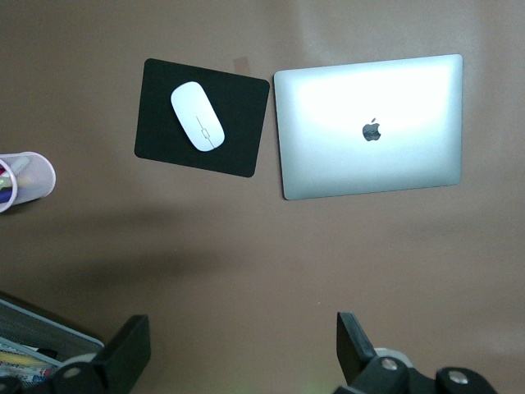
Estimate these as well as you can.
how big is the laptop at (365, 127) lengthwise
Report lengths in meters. 0.302 m
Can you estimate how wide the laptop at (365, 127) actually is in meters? 0.210 m
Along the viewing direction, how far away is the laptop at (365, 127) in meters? 0.523 m
